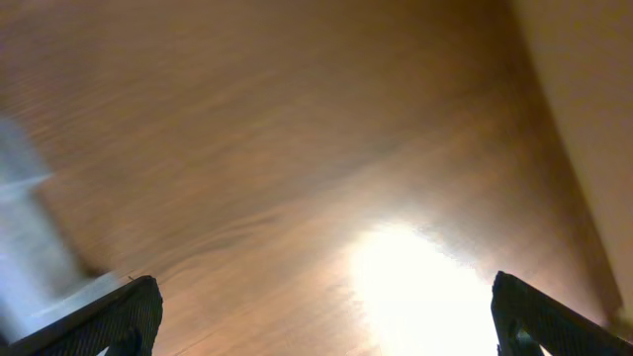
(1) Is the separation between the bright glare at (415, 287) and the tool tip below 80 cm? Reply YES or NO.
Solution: YES.
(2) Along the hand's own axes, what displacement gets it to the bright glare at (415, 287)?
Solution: Right by 12.2 cm, down by 21.1 cm, forward by 22.6 cm.
